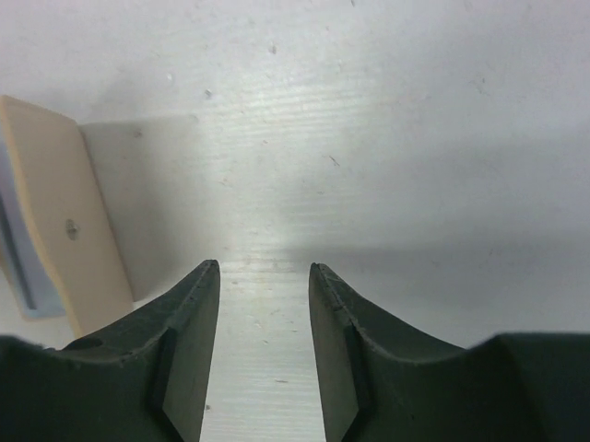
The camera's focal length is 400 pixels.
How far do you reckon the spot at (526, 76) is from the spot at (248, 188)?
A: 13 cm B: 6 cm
A
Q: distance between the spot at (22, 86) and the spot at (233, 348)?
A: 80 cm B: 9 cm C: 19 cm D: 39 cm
C
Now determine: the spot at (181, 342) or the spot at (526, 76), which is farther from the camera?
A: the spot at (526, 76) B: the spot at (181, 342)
A
